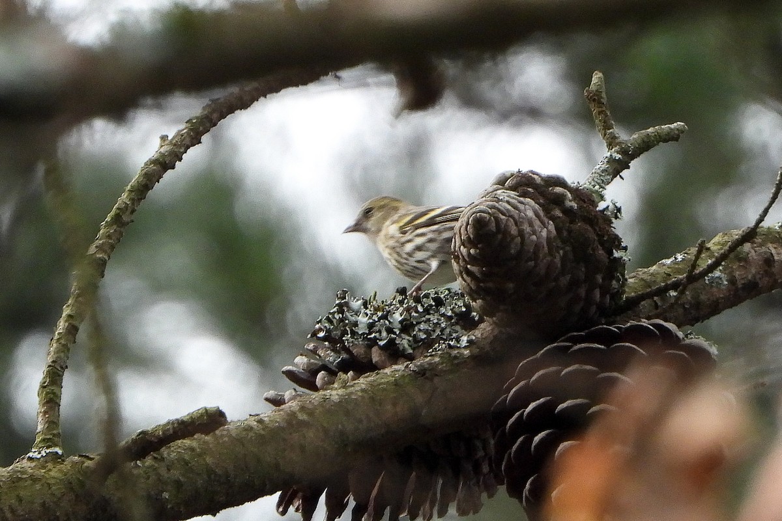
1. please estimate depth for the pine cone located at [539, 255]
Approximately 55.0 centimetres.
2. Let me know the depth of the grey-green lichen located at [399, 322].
Depth: 58.9 centimetres.
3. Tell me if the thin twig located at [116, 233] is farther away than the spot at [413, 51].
yes
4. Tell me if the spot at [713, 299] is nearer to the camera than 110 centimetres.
yes
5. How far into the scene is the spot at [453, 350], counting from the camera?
It's roughly 55.9 centimetres from the lens.
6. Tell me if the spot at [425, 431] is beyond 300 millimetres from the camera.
yes
